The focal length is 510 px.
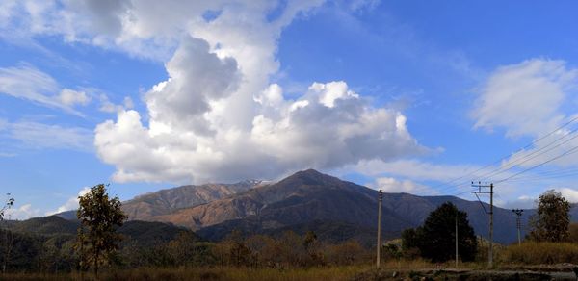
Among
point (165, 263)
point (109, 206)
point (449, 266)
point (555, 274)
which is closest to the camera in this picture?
point (555, 274)

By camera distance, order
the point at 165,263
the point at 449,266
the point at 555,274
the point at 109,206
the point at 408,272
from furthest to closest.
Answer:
1. the point at 165,263
2. the point at 449,266
3. the point at 109,206
4. the point at 408,272
5. the point at 555,274

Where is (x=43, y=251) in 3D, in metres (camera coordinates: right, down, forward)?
(-36.45, 16.54, 76.06)

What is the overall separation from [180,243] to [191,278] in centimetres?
2996

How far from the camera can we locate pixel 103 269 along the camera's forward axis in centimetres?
4609

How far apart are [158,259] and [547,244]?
43.1m

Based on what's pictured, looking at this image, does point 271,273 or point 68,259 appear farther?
point 68,259

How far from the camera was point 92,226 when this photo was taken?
124ft

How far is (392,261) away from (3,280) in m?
41.4

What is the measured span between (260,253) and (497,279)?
5546 cm

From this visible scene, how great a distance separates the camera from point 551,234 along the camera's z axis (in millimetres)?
71188

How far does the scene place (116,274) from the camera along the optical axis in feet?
136

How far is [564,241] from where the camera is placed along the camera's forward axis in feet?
231

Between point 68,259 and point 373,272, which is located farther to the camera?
point 68,259

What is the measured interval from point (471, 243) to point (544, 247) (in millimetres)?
22692

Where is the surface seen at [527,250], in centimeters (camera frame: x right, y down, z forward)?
(2523, 1167, 5412)

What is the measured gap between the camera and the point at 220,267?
49.5 meters

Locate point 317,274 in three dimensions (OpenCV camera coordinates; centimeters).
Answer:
(242, 1145, 4359)

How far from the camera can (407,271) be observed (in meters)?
30.5

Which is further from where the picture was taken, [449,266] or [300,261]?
[300,261]

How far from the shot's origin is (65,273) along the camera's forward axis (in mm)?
41281

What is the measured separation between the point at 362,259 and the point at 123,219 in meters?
40.9

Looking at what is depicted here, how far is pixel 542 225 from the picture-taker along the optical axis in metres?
74.0
